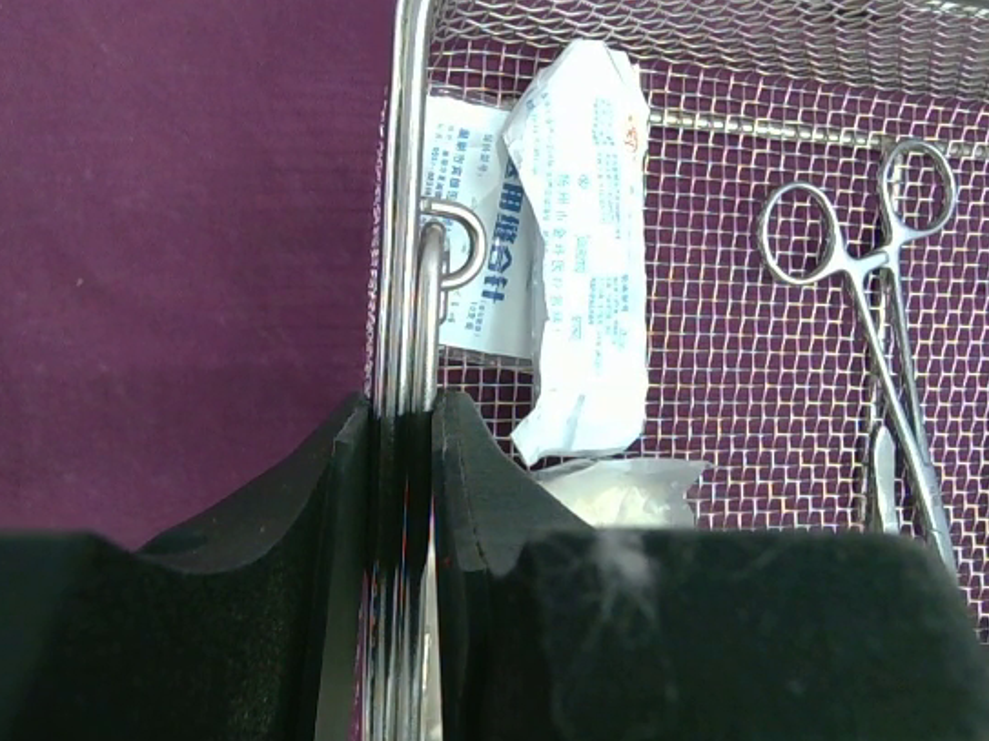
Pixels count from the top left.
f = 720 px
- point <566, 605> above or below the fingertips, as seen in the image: Below.
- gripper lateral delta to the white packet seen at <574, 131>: 4 centimetres to the right.
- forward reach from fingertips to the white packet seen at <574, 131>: 7 centimetres.
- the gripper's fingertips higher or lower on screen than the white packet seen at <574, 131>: Lower.
